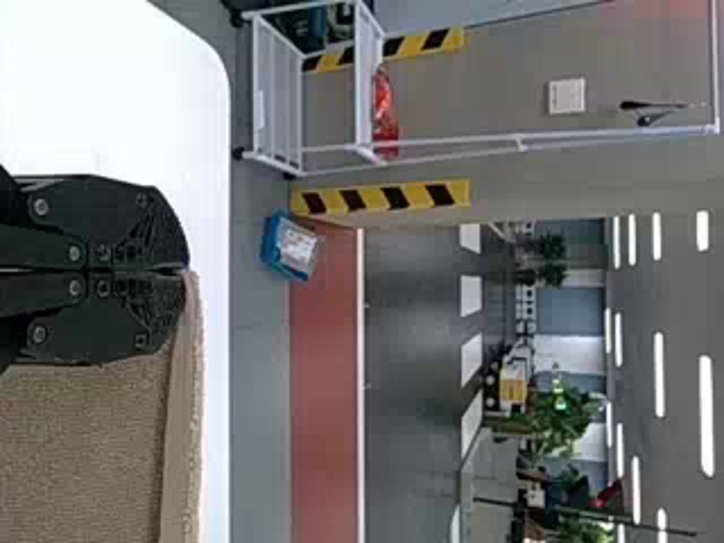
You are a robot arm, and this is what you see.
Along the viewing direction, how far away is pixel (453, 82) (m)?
1.97m.

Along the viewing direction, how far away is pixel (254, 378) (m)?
1.94m.

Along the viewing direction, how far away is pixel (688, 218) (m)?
5.93m.

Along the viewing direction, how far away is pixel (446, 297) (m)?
5.71m.

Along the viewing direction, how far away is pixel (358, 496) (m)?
3.00m.

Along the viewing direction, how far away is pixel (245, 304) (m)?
1.89m.

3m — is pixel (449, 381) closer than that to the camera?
No.

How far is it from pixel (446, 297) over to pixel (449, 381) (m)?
0.98m.

